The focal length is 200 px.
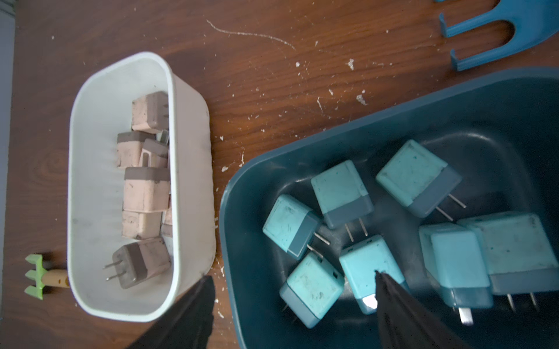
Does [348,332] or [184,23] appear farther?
[184,23]

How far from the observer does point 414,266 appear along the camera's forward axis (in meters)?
0.169

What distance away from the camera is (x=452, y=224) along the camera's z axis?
5.89 inches

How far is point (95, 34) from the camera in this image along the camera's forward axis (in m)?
0.356

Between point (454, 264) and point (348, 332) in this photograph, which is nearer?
point (454, 264)

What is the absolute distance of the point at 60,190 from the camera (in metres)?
0.362

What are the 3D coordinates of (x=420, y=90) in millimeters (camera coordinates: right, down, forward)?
(124, -72, 177)

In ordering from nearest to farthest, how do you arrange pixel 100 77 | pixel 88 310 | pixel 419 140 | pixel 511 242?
pixel 511 242 < pixel 419 140 < pixel 88 310 < pixel 100 77

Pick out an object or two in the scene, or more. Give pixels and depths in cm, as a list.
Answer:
- dark teal tub (230,211): 16.6 cm
- teal plugs (341,187): 16.7 cm

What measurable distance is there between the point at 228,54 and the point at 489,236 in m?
0.301

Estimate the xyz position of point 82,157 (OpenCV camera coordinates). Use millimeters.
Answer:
(-244, -21, 237)

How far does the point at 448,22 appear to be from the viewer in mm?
172

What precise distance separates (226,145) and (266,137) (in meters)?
0.055

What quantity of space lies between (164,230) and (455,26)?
0.347m

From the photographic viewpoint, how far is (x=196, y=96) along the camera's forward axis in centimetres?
22.7

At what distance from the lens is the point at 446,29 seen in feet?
0.556

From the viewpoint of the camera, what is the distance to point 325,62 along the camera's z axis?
20.8 centimetres

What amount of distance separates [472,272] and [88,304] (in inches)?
13.75
